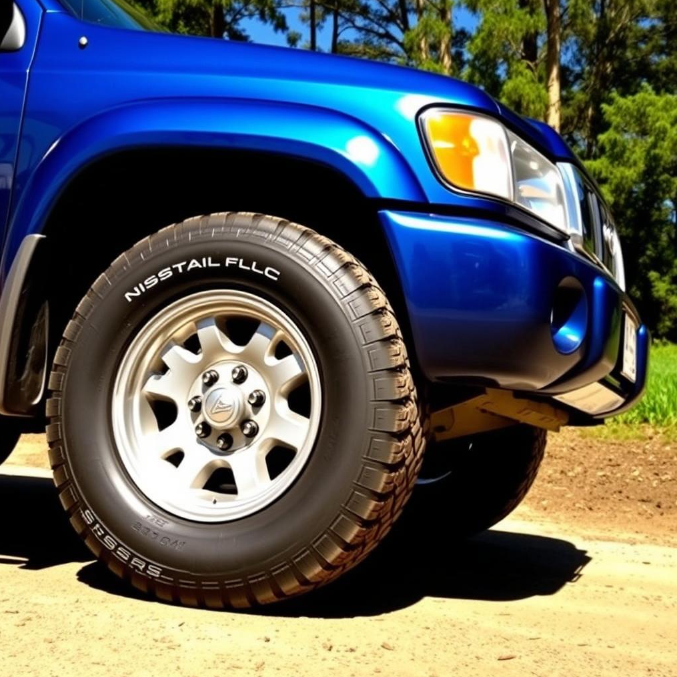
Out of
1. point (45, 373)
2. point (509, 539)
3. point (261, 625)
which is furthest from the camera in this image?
point (509, 539)

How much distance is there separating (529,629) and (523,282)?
2.92ft

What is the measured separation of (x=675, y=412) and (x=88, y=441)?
630 centimetres

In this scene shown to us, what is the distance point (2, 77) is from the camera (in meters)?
2.84

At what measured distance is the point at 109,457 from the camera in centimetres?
263

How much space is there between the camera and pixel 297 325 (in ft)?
8.41

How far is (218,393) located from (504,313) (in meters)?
0.77

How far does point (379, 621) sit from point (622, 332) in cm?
109

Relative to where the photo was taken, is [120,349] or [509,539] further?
[509,539]

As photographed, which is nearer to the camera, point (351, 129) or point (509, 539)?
point (351, 129)

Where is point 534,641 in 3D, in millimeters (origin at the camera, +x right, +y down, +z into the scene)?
(477, 739, 2431)

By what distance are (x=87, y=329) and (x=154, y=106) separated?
62cm

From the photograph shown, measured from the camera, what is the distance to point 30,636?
2.24 m

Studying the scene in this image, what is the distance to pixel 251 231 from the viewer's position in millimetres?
2604

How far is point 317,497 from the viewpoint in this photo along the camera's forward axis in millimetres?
2437

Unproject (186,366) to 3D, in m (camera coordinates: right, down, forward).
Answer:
(-0.41, 0.08, 2.68)

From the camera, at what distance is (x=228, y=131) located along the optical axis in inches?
101

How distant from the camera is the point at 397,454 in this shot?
2406 mm

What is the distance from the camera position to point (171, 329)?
106 inches

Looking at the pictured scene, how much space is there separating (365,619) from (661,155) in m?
26.5

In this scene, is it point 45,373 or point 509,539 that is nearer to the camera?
point 45,373

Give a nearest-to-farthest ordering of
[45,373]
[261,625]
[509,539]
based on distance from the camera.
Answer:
[261,625] < [45,373] < [509,539]

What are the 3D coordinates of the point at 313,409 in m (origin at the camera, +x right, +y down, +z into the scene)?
(-0.06, 0.18, 2.52)
